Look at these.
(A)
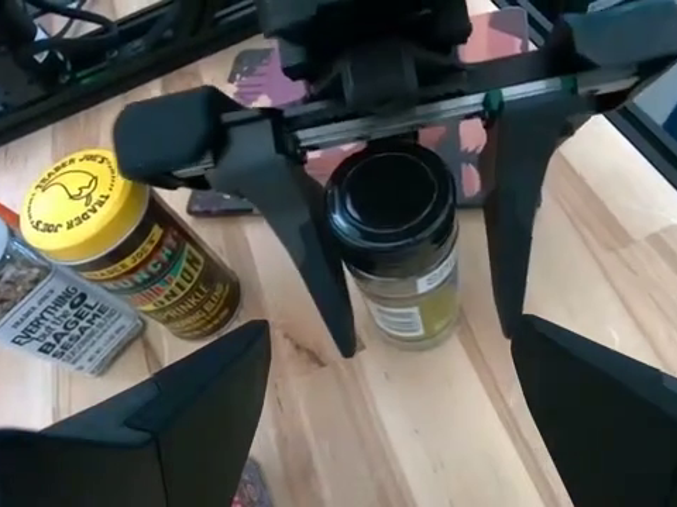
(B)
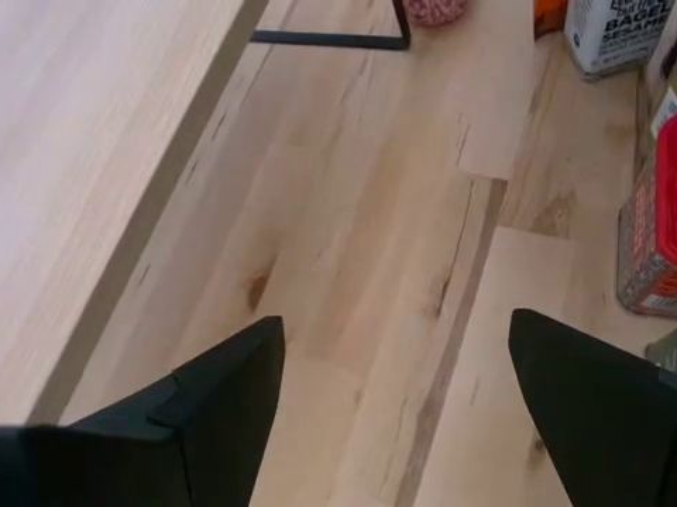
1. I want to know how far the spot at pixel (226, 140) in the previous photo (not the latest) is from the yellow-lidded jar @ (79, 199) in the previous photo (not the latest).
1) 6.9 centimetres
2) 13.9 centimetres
1)
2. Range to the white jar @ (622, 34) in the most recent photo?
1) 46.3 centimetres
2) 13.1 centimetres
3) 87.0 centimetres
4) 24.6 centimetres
4)
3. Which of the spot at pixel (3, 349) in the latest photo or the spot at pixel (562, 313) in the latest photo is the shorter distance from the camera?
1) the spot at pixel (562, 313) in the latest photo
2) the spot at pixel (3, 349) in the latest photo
2)
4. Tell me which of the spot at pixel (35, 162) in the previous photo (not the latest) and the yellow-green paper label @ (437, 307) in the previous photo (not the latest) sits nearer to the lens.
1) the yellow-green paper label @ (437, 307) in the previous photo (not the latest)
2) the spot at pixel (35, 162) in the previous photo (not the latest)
1)
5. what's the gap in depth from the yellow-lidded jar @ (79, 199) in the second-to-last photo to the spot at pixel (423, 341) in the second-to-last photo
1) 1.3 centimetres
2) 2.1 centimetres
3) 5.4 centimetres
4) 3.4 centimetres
4)
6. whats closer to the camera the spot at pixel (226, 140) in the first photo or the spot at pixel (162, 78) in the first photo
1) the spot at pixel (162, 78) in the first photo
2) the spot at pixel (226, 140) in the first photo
2)
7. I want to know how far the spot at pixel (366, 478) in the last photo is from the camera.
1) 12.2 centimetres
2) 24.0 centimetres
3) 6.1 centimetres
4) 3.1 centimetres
2)
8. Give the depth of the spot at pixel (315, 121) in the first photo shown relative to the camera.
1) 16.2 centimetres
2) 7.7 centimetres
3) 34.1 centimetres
1)
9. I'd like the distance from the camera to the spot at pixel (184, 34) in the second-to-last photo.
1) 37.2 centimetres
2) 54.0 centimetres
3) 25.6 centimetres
1)
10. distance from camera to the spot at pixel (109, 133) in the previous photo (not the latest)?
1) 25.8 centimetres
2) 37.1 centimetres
2)
